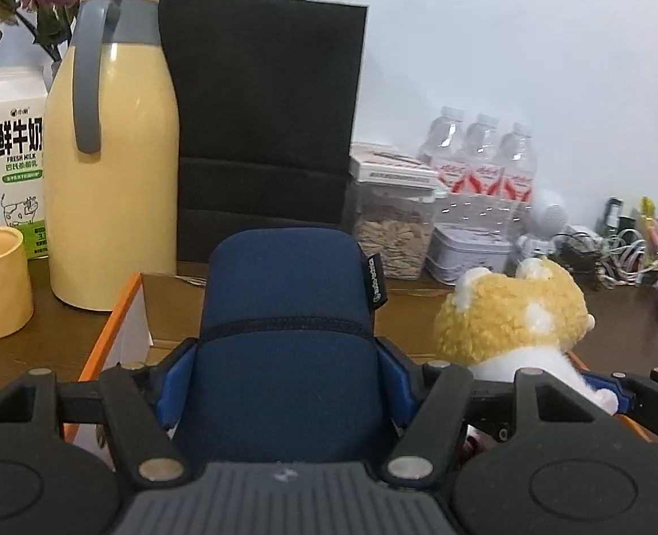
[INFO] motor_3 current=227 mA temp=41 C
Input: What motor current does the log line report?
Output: 227 mA
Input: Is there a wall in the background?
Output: Yes, a pale wall is visible in the background.
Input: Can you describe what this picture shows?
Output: A black robotic gripper is in front of a dark blue padded case and an open cardboard box, with a plush toy, a yellow jug, a milk carton and water bottles on a brown table behind.
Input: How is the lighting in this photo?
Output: Fairly even indoor light
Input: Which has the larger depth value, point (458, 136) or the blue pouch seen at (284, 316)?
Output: point (458, 136)
